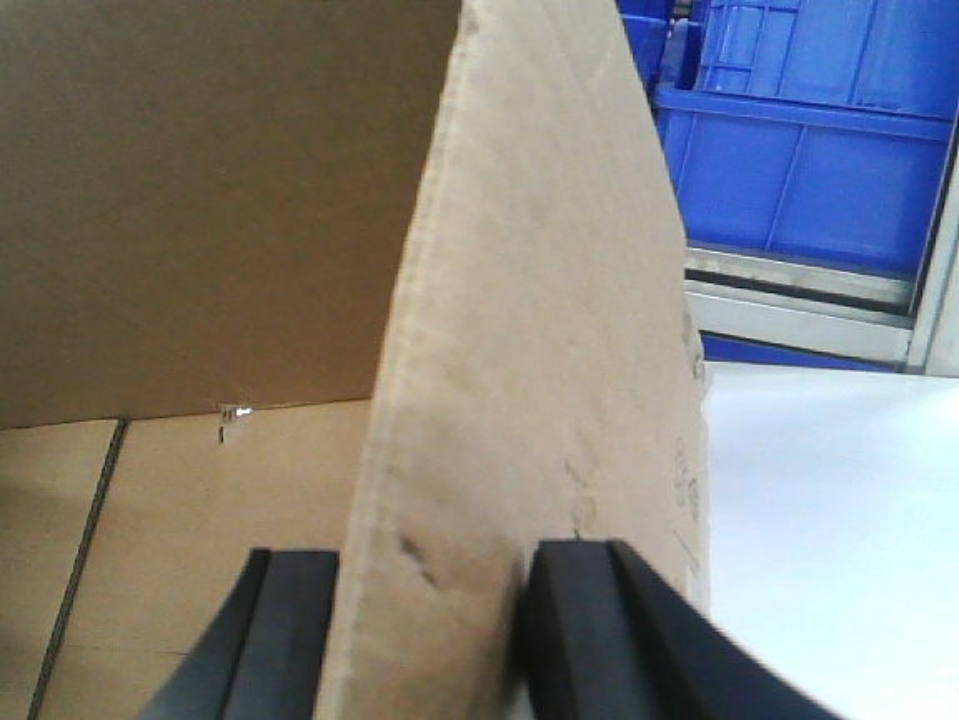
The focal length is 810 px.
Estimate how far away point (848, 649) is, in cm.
54.1
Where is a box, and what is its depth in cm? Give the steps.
Pixel: (776, 175)
Endpoints: (781, 254), (804, 104)
Span in pixels = sqrt((804 - 781)^2 + (254 - 104)^2) = 152 px
Physical span: about 14.6 cm
Distance = focal length * physical span / span in pixels = 810 * 14.6 / 152 = 77.8 cm
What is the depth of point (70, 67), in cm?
19.3
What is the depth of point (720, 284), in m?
0.855
